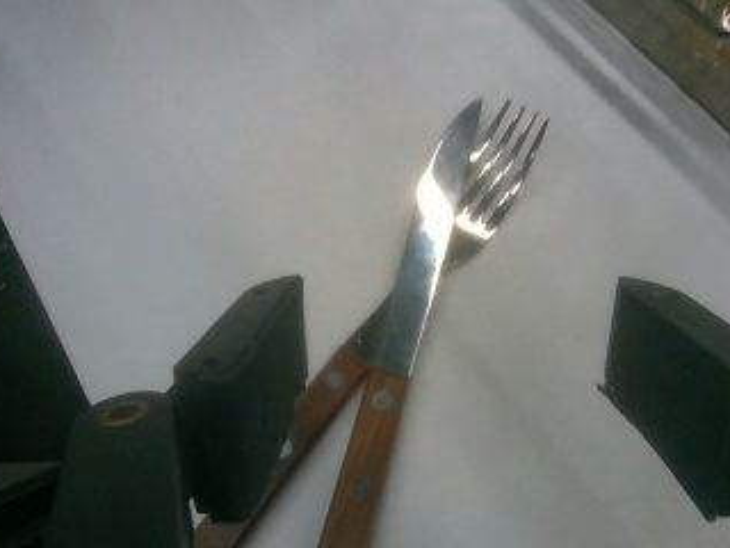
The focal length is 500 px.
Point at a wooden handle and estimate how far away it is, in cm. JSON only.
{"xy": [350, 519], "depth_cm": 15.4}
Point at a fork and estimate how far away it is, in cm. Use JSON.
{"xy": [496, 183], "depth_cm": 18.7}
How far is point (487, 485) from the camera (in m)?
0.16
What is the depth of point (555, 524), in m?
0.16
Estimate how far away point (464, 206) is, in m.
0.18
